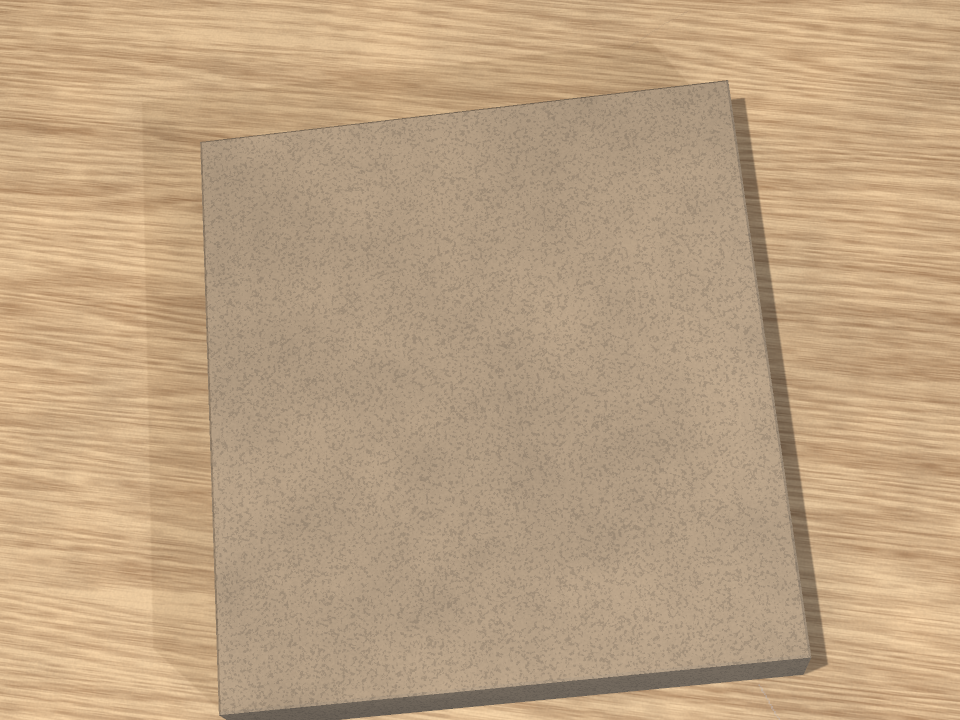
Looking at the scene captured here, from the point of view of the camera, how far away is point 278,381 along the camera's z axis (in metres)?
0.567

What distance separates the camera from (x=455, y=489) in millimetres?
550

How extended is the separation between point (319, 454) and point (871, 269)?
19.2 centimetres

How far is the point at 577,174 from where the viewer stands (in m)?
0.580

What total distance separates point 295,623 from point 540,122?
180 millimetres

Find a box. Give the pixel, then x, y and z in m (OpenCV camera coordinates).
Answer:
(492,411), at (0.004, 0.016, 0.557)

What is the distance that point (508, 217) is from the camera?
0.578 m

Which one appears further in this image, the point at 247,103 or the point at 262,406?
the point at 247,103

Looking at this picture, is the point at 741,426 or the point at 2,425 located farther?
the point at 2,425

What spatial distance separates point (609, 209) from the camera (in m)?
0.575

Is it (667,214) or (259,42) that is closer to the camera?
(667,214)

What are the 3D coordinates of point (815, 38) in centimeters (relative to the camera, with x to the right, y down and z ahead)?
(11.6, -11.1, 62.4)

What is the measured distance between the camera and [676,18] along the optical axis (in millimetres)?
632

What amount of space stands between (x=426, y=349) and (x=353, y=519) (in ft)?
0.192

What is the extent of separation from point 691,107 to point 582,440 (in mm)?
118

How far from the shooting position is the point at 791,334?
23.22 inches

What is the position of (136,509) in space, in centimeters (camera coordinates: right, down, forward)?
(-11.2, 4.9, 59.1)

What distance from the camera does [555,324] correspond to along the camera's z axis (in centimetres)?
56.4
